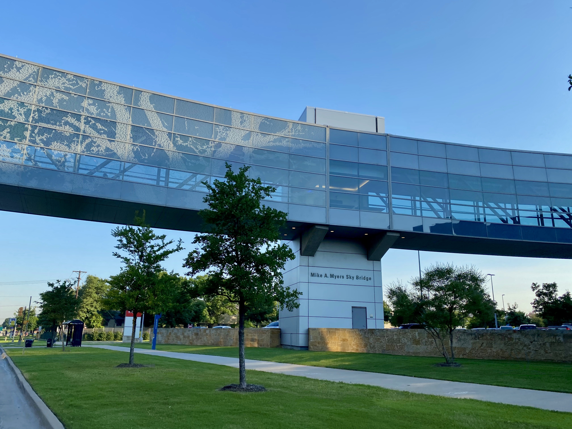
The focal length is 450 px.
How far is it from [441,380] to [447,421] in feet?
24.5

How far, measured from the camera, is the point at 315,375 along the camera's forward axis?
16469 millimetres

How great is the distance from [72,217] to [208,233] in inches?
845

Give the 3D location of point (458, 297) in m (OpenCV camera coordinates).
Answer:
(7.52, 3.60, 19.61)

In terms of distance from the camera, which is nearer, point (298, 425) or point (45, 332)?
point (298, 425)

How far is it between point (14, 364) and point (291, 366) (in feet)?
39.8

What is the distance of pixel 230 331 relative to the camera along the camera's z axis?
38.8 metres

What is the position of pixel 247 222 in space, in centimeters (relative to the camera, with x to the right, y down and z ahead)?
(-110, 24, 1298)

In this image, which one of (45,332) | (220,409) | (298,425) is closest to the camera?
(298,425)

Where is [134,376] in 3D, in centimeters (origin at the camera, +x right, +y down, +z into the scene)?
(-503, 536, 1491)

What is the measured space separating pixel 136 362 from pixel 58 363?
3.31 metres

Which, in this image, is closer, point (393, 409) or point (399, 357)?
point (393, 409)

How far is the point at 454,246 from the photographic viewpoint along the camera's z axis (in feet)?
118

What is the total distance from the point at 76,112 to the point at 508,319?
76565mm

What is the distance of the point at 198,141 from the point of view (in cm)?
3014

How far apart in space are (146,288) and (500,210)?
2670cm

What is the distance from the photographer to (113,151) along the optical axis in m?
27.5

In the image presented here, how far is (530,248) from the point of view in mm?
35938

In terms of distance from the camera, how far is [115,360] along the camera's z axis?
71.1 feet

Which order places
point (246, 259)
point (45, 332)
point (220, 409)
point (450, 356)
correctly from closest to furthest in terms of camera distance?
point (220, 409)
point (246, 259)
point (450, 356)
point (45, 332)

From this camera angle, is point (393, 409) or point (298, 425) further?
point (393, 409)

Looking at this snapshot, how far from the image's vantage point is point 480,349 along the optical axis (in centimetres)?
2336

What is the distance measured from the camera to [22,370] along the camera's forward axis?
16.8 m
